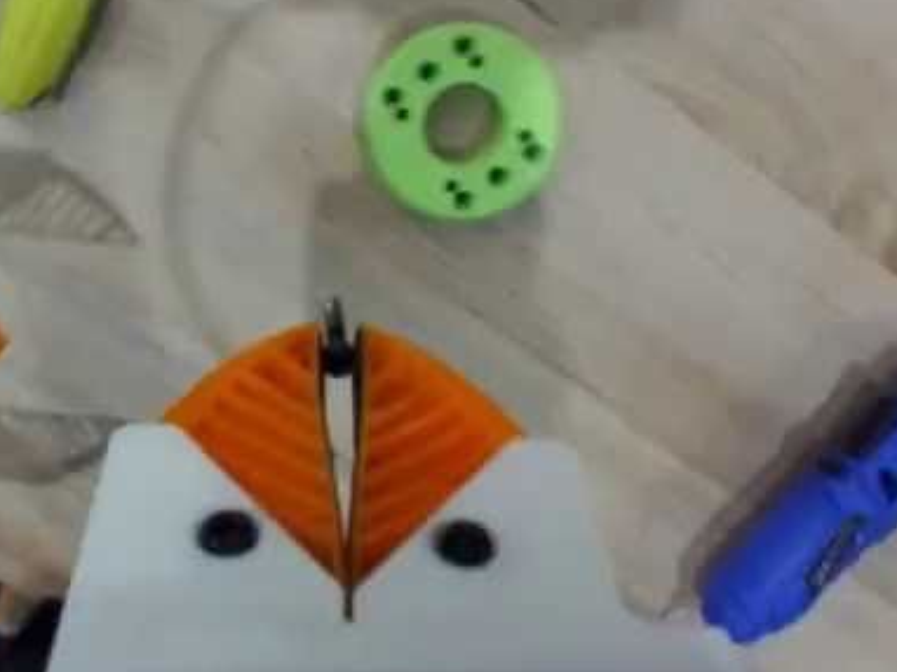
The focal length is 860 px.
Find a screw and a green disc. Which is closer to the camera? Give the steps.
Screw: pixel (228, 529), depth ~ 14.2 cm
Green disc: pixel (459, 52), depth ~ 39.0 cm
Compare the depths: 14.2 < 39.0
Closer to the camera: screw
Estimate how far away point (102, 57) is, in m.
0.403
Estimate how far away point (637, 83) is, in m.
0.404
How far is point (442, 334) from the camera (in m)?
0.443
